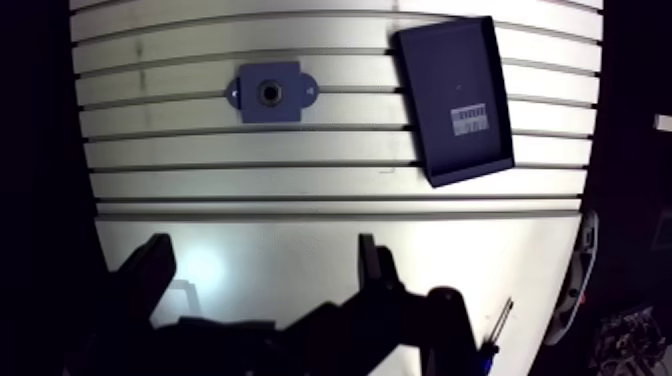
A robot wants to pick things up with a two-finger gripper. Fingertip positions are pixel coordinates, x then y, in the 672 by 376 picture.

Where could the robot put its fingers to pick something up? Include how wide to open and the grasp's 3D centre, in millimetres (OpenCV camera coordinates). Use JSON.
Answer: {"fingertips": [[280, 56], [281, 125]], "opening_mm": 90, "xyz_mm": [-65, -137, 472]}

